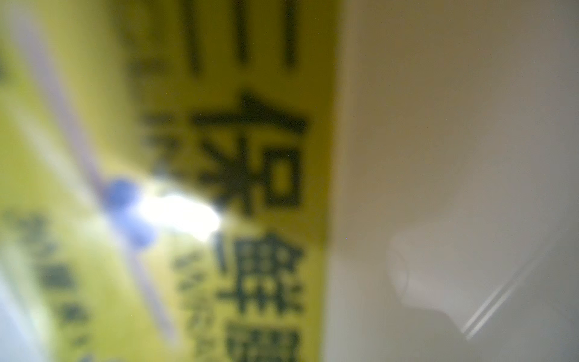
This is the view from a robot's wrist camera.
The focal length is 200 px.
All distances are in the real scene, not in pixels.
Distance, point <111, 344> to point <381, 347>? roughly 6.8cm
Camera distance of point <165, 331>? roughly 4.9cm
From where this photo was taken, how far away is point <410, 303>? roughly 4.7cm
How far is point <381, 347> from where the picture was taken? roughly 5.1cm
How far off is point <410, 316> from whoever took this picture? roughly 4.8cm
Roughly how far is point <410, 303> from point <410, 316> in the actual scene? roughly 0.4cm
Tell me the distance from the viewpoint to point <111, 344>. roughly 5.1cm
